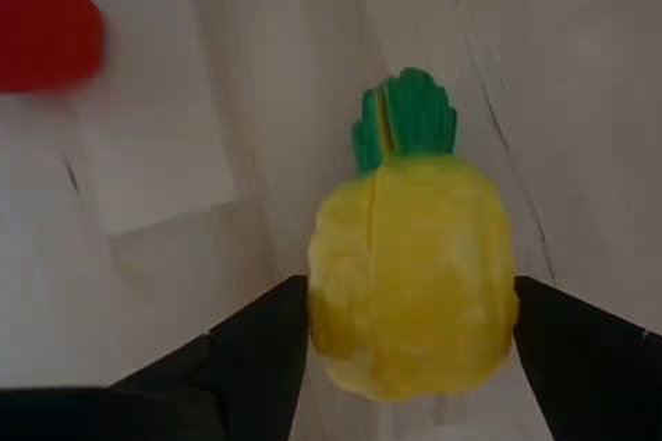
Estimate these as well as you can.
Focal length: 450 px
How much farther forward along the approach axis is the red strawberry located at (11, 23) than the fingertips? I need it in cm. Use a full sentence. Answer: In the pointing direction, the distance still to close between the jaws and the red strawberry located at (11, 23) is 2.1 centimetres.
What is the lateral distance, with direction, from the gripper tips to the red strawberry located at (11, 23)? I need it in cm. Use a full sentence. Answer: The horizontal offset in the image from the tool tip to the red strawberry located at (11, 23) is 9.7 centimetres to the left.
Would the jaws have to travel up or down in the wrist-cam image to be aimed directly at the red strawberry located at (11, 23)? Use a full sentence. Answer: In this camera frame, the fingers aim at the red strawberry located at (11, 23) once they move up.
